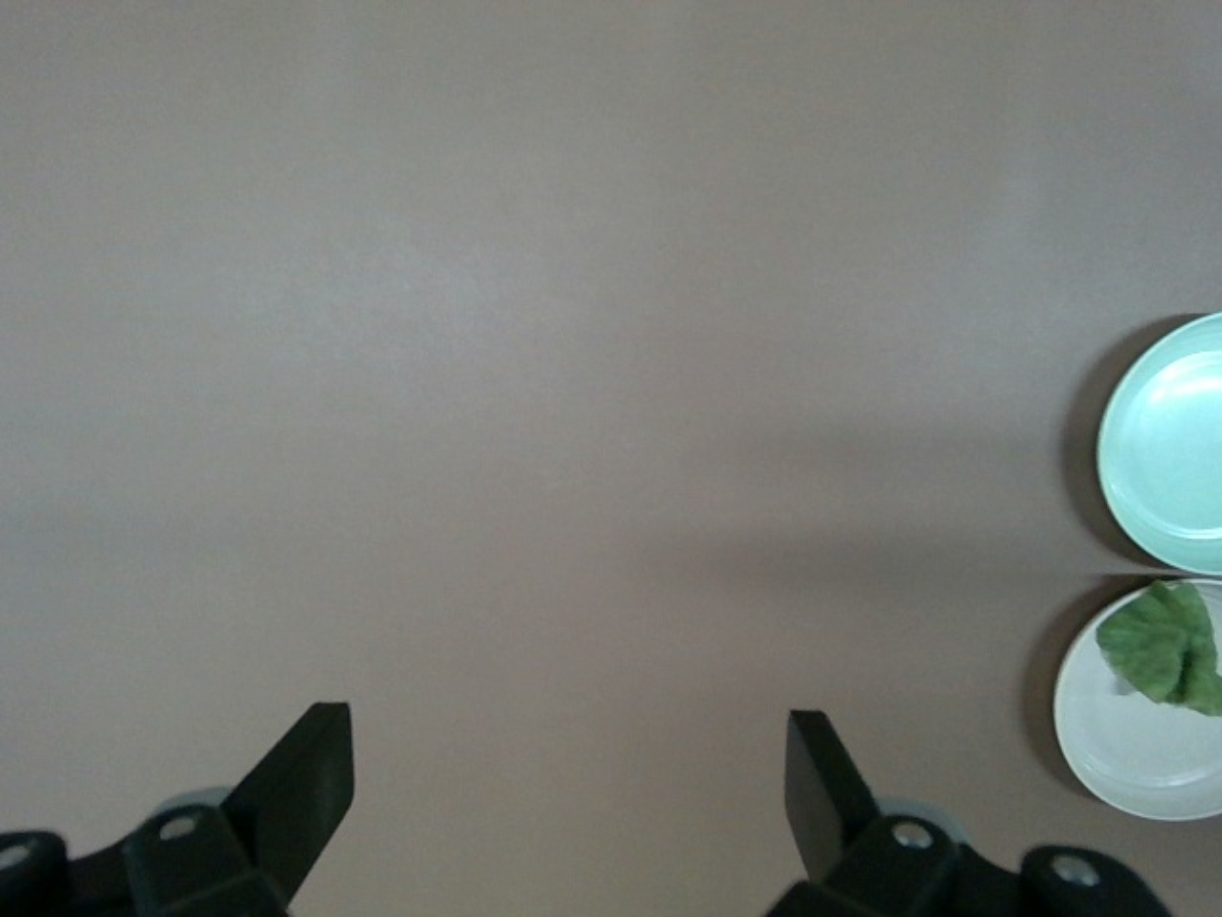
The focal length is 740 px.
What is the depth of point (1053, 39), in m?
0.531
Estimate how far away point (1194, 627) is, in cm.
56.0
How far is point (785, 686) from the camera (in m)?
0.601
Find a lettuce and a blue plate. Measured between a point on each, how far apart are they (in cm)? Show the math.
Lettuce: pixel (1156, 640), depth: about 56.4 cm
Blue plate: pixel (1159, 434), depth: about 55.7 cm
Difference across the image: about 15.8 cm
Depth difference = 56.4 - 55.7 = 0.7 cm
Straight-line distance = sqrt(difference across the image^2 + depth difference^2) = sqrt(15.8^2 + 0.7^2) = 15.8 cm
